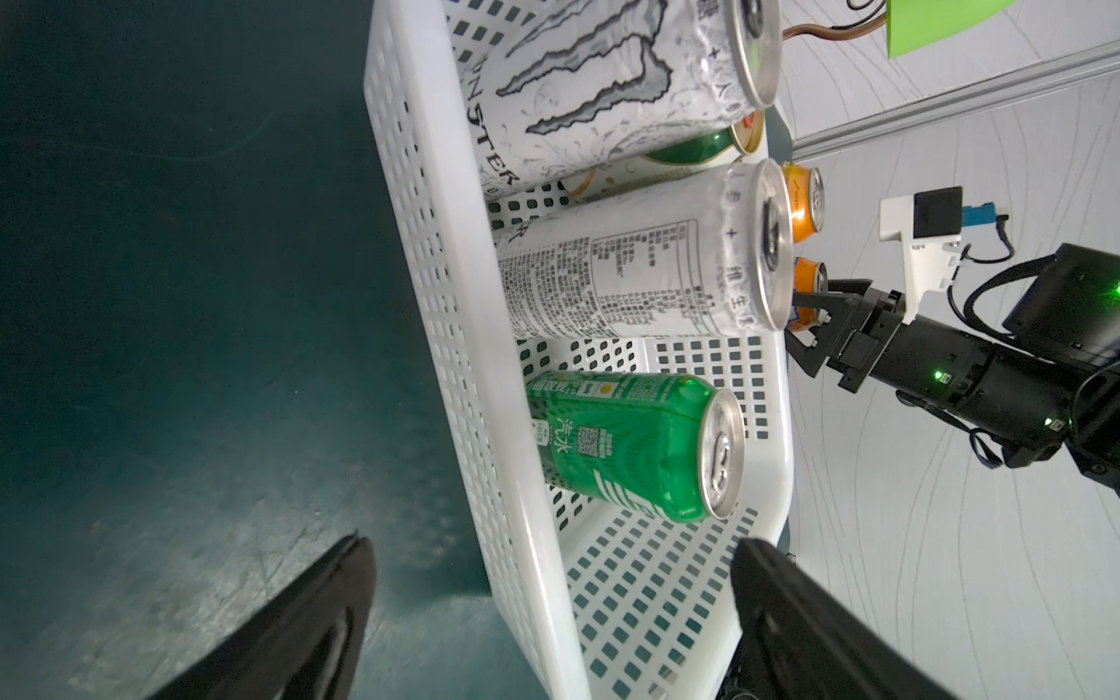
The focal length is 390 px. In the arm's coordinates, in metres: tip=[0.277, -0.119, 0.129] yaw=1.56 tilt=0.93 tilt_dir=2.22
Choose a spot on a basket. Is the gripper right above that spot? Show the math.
Basket: pixel (608, 581)
Where the gripper would land: (512, 538)
Gap right in the picture ≈ 0.132 m
Gap up in the picture ≈ -0.085 m
Picture right, in the arm's axes = (cos(yaw), sin(yaw)) = (cos(1.56), sin(1.56)) = (0.011, 1.000)
Picture up, in the arm's axes = (-sin(yaw), cos(yaw)) = (-1.000, 0.011)
Move = gap right * picture right + gap up * picture up = 0.132 * (0.011, 1.000) + (-0.085) * (-1.000, 0.011) = (0.086, 0.131) m
Target = tip + move = (0.277, -0.119) + (0.086, 0.131) = (0.363, 0.012) m
Length of the move = sqrt(0.086^2 + 0.131^2) = 0.157 m
Lined up (within 0.02 m)? 0.157 >= 0.02, so no
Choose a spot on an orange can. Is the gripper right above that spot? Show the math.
Orange can: pixel (802, 178)
Where the gripper would land: (512, 538)
Gap right in the picture ≈ 0.309 m
Gap up in the picture ≈ 0.185 m
Picture right, in the arm's axes = (cos(yaw), sin(yaw)) = (cos(1.56), sin(1.56)) = (0.011, 1.000)
Picture up, in the arm's axes = (-sin(yaw), cos(yaw)) = (-1.000, 0.011)
Move = gap right * picture right + gap up * picture up = 0.309 * (0.011, 1.000) + 0.185 * (-1.000, 0.011) = (-0.182, 0.311) m
Target = tip + move = (0.277, -0.119) + (-0.182, 0.311) = (0.095, 0.192) m
Length of the move = sqrt((-0.182)^2 + 0.311^2) = 0.360 m
Lined up (within 0.02 m)? 0.360 >= 0.02, so no
